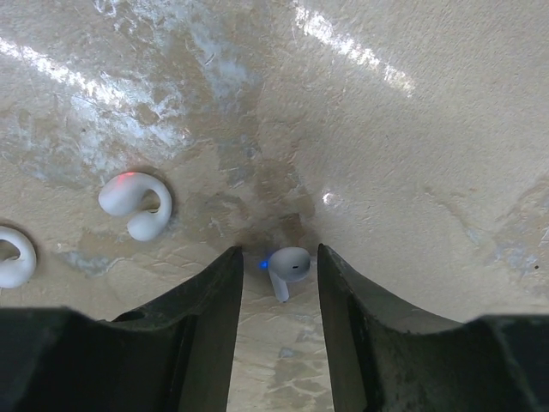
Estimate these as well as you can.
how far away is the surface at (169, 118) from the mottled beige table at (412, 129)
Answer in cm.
About 9.2 cm.
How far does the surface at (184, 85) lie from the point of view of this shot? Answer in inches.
About 4.6 in.
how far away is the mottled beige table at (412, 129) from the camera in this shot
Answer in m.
About 0.131 m.
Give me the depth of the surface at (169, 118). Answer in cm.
About 12.2 cm.
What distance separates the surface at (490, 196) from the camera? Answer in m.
About 0.148 m.
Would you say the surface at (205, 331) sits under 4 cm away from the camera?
No.
